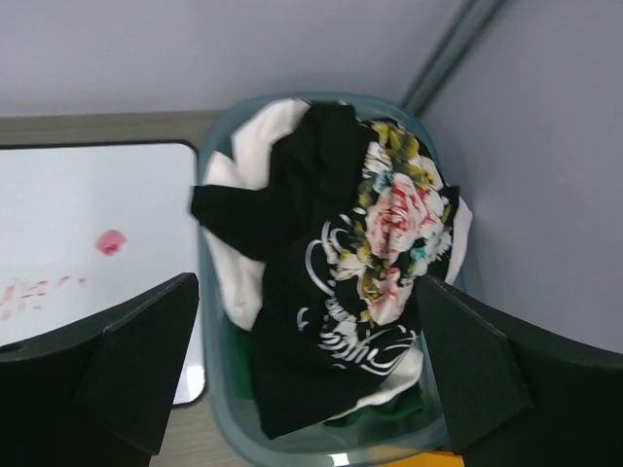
Coming at the white tee at pixel (243, 282) from the side opposite the gripper: is that from the left or right in the image?
Answer:
left
Would a sideways shift to the camera's left take the gripper away from or toward the white tee at pixel (243, 282)?
Answer:
toward
